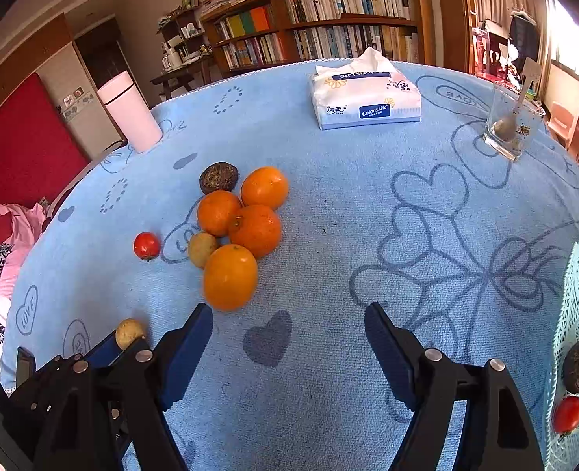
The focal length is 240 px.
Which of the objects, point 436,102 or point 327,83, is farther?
point 436,102

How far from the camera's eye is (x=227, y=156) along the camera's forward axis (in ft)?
0.877

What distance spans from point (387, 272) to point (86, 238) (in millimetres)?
354

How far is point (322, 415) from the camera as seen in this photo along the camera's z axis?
0.107m

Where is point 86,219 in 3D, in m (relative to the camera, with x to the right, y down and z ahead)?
(-0.298, -0.027, 0.263)

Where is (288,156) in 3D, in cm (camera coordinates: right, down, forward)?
(0.0, -8.1, 24.1)

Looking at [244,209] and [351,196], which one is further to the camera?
[351,196]

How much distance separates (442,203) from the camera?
16.6 cm

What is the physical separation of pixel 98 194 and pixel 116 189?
46 mm

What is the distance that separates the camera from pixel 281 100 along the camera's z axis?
0.325m

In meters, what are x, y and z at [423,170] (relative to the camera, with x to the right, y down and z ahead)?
(0.120, -0.059, 0.189)

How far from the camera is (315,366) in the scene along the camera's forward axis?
4.97 inches

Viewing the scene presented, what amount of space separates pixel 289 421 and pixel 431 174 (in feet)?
0.716

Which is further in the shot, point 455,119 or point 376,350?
point 455,119

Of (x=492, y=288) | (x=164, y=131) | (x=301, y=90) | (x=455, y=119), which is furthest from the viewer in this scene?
(x=164, y=131)

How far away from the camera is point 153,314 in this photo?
16.9 cm

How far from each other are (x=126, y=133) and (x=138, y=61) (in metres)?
4.762

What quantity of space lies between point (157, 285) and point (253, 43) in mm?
1806

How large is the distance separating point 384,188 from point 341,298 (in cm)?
10.0

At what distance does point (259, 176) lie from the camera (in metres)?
0.187

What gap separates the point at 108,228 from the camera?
0.809ft

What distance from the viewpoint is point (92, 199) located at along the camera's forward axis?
0.287 m

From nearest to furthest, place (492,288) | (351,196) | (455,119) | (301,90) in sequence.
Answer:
(492,288), (351,196), (455,119), (301,90)
